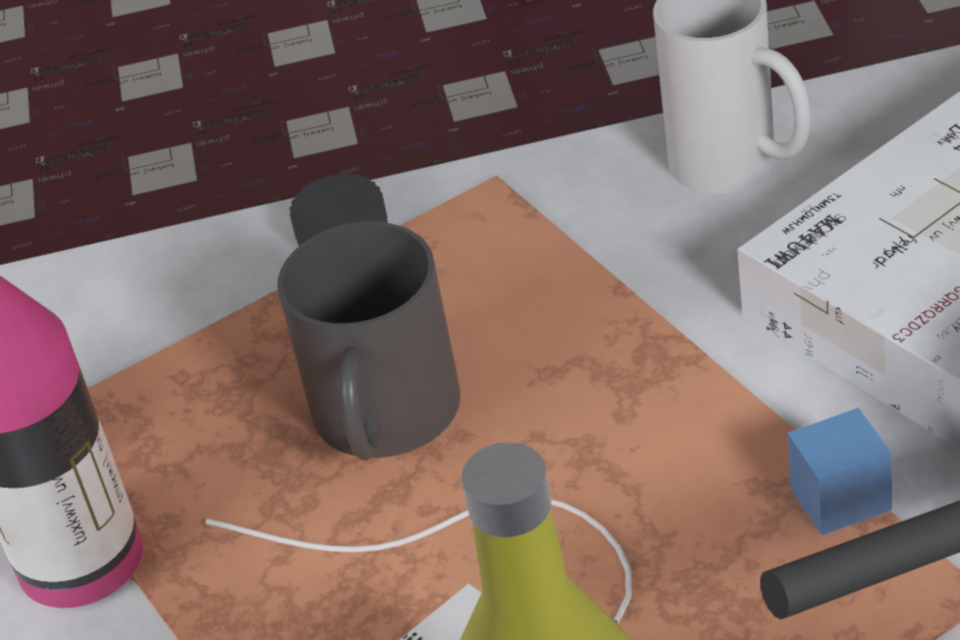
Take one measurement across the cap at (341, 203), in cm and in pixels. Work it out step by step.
Physical size: about 5.9 cm
Endpoints: (290, 217), (381, 193)
Size in pixels = sqrt((381 - 290)^2 + (217 - 193)^2) = 94 px
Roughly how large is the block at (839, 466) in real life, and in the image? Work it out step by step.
Physical size: about 5.6 cm
Endpoints: (822, 420), (859, 521)
Size in pixels = sqrt((859 - 822)^2 + (521 - 420)^2) = 108 px
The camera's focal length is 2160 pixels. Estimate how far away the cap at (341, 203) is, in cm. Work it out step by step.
Distance from the camera = focal length * physical size / size in pixels = 2160 * 5.9 / 94 = 135.6 cm
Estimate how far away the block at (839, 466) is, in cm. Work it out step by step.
Distance from the camera = focal length * physical size / size in pixels = 2160 * 5.6 / 108 = 112.0 cm
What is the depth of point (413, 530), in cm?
115.2
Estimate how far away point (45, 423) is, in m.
1.062
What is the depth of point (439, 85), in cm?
274.3
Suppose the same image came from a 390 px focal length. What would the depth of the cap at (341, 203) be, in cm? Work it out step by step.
Distance from the camera = focal length * physical size / size in pixels = 390 * 5.9 / 94 = 24.5 cm
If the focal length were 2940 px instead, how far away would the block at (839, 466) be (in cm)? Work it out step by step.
Distance from the camera = focal length * physical size / size in pixels = 2940 * 5.6 / 108 = 152.4 cm
